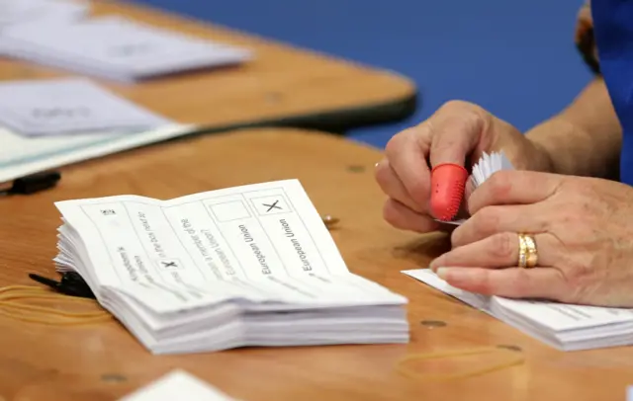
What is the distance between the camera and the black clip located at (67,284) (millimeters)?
Maybe 1043 mm.
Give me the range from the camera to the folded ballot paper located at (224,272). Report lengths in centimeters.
Approximately 102.4 cm.
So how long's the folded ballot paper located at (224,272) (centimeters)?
Roughly 19.7 cm.
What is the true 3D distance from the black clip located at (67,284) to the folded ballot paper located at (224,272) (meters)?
That's roughly 0.093 m.
